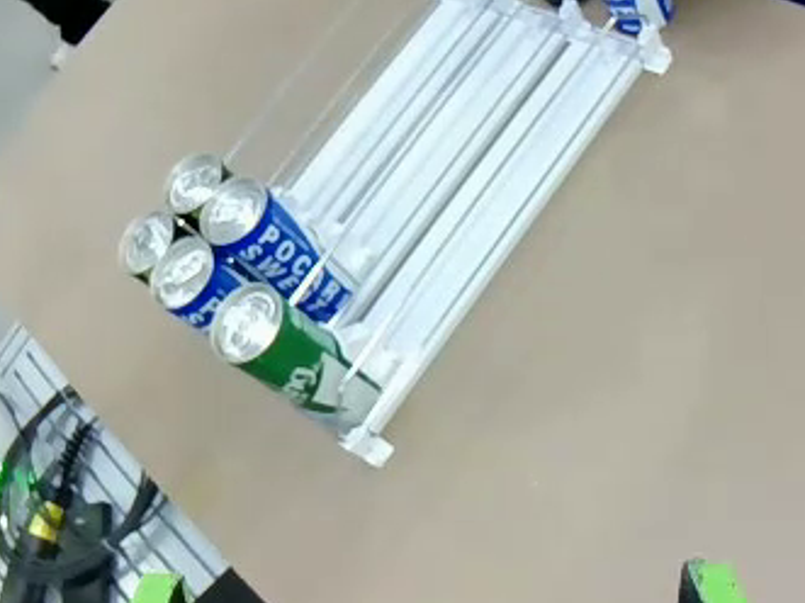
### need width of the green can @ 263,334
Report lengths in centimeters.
About 4.8 cm

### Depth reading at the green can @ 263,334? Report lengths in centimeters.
About 50.8 cm

